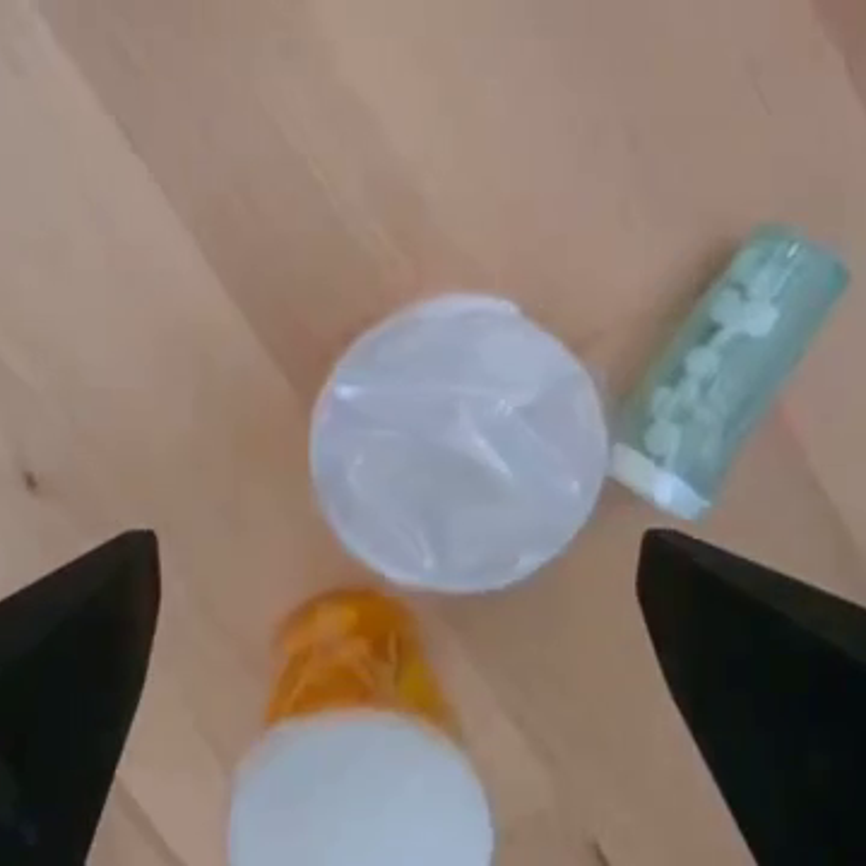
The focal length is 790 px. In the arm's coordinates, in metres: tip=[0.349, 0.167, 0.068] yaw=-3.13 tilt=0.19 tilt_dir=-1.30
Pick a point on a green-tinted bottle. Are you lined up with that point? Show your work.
Green-tinted bottle: pixel (720, 362)
Where the gripper would land: (418, 539)
Offset right in the picture ≈ 0.067 m
Offset up in the picture ≈ 0.023 m
Picture right, in the arm's axes = (cos(yaw), sin(yaw)) = (cos(-3.13), sin(-3.13)) = (-1.000, -0.012)
Picture up, in the arm's axes = (-sin(yaw), cos(yaw)) = (0.012, -1.000)
Move = offset right · picture right + offset up · picture up = 0.067 · (-1.000, -0.012) + 0.023 · (0.012, -1.000) = (-0.067, -0.024) m
Target = tip + move = (0.349, 0.167) + (-0.067, -0.024) = (0.282, 0.143) m
Distance to move = √((-0.067)² + (-0.024)²) = 0.071 m
Lined up (within 0.02 m)? 0.071 ≥ 0.02, so no
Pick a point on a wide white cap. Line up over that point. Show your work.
Wide white cap: pixel (455, 472)
Where the gripper would land: (418, 539)
Offset right in the picture ≈ 0.006 m
Offset up in the picture ≈ 0.010 m
Picture right, in the arm's axes = (cos(yaw), sin(yaw)) = (cos(-3.13), sin(-3.13)) = (-1.000, -0.012)
Picture up, in the arm's axes = (-sin(yaw), cos(yaw)) = (0.012, -1.000)
Move = offset right · picture right + offset up · picture up = 0.006 · (-1.000, -0.012) + 0.010 · (0.012, -1.000) = (-0.006, -0.010) m
Target = tip + move = (0.349, 0.167) + (-0.006, -0.010) = (0.343, 0.157) m
Distance to move = √((-0.006)² + (-0.010)²) = 0.012 m
Lined up before the move (within 0.02 m)? 0.012 < 0.02, so yes
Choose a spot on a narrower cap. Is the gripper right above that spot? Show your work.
Narrower cap: pixel (359, 737)
Where the gripper would land: (418, 539)
Offset right in the picture ≈ -0.008 m
Offset up in the picture ≈ -0.035 m
Picture right, in the arm's axes = (cos(yaw), sin(yaw)) = (cos(-3.13), sin(-3.13)) = (-1.000, -0.012)
Picture up, in the arm's axes = (-sin(yaw), cos(yaw)) = (0.012, -1.000)
Move = offset right · picture right + offset up · picture up = -0.008 · (-1.000, -0.012) + (-0.035) · (0.012, -1.000) = (0.008, 0.035) m
Target = tip + move = (0.349, 0.167) + (0.008, 0.035) = (0.357, 0.202) m
Distance to move = √(0.008² + 0.035²) = 0.036 m
Lined up (within 0.02 m)? 0.036 ≥ 0.02, so no
